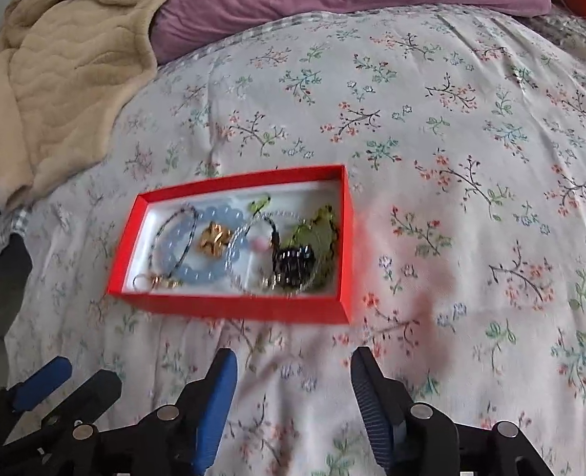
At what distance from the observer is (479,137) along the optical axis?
229mm

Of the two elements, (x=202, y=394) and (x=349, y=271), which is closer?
(x=202, y=394)

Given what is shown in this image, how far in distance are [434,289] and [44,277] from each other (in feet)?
1.793

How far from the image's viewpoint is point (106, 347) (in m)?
0.237

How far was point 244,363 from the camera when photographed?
7.90 inches

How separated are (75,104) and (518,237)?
72.4cm

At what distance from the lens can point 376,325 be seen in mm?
192

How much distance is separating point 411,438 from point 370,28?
42.3 cm

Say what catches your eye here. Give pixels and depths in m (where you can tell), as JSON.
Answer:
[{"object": "pale blue bead bracelet", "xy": [213, 213]}, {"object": "red jewelry box", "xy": [244, 305], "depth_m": 0.184}, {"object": "clear bead bracelet", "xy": [240, 257]}, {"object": "floral bedspread", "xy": [464, 169], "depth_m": 0.219}, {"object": "beige blanket", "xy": [59, 66]}]

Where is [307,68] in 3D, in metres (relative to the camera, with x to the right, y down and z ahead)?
(0.016, -0.196, 0.308)

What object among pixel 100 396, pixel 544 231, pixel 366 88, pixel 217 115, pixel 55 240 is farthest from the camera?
pixel 55 240

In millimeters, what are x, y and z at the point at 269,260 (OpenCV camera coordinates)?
(-16, 15, 198)

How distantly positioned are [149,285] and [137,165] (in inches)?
8.69

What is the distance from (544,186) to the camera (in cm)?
19.2

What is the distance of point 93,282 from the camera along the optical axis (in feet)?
0.959

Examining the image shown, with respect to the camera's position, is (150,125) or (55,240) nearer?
(150,125)

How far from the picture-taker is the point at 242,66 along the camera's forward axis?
342 millimetres

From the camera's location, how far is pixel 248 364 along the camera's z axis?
19.9 cm
